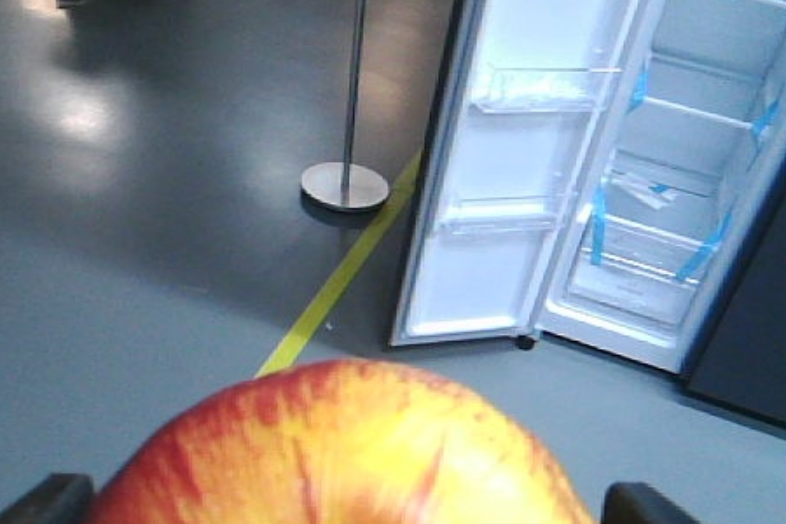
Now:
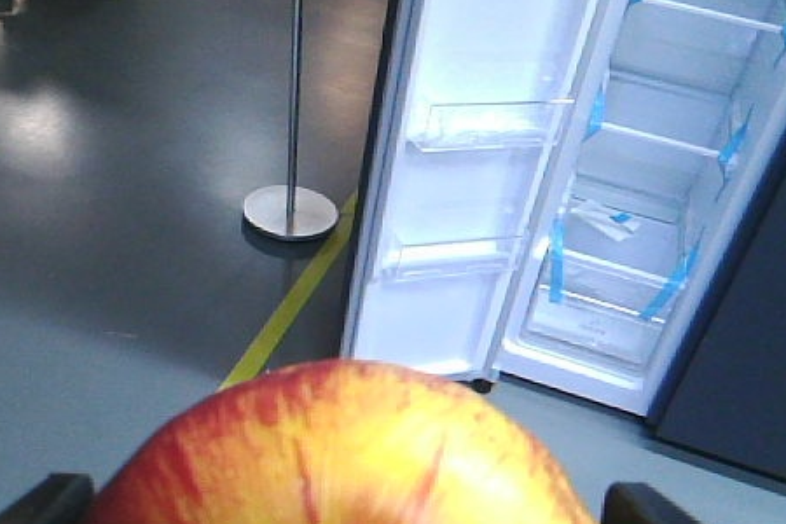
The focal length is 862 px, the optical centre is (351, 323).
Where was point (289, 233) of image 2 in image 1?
[344, 204]
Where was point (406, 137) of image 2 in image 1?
[469, 100]
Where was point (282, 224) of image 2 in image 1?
[337, 196]
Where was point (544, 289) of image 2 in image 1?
[586, 251]
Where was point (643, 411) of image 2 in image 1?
[675, 368]
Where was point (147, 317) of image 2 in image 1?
[217, 274]
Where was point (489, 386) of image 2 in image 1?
[532, 344]
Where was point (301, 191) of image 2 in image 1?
[355, 167]
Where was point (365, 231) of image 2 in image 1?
[428, 188]
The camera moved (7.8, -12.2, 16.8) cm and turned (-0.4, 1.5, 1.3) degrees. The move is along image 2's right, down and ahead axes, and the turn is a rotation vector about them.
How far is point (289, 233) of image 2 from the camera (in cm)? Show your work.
In image 1: (344, 204)
Lens distortion: small
Without the rotation = (344, 204) rotated by (0.4, -1.5, -1.3) degrees = (319, 198)
Disparity in y = 198 − 233 = -35 px
Pixels from centre = 198 − 323 = -125 px
Depth = (focal length × move down − pixels from centre × move ahead) / disparity = (862 × (-12.2) − (-125) × 16.8) / (-35) = (-10516.4 − (-2100)) / (-35) = -8416.4 / (-35) = 240.5 cm
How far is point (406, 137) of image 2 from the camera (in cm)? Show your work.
In image 1: (469, 100)
Lens distortion: small
Without the rotation = (469, 100) rotated by (0.4, -1.5, -1.3) degrees = (441, 92)
Disparity in y = 92 − 137 = -45 px
Pixels from centre = 92 − 323 = -231 px
Depth = (focal length × move down − pixels from centre × move ahead) / disparity = (862 × (-12.2) − (-231) × 16.8) / (-45) = (-10516.4 − (-3880.8)) / (-45) = -6635.6 / (-45) = 147.5 cm
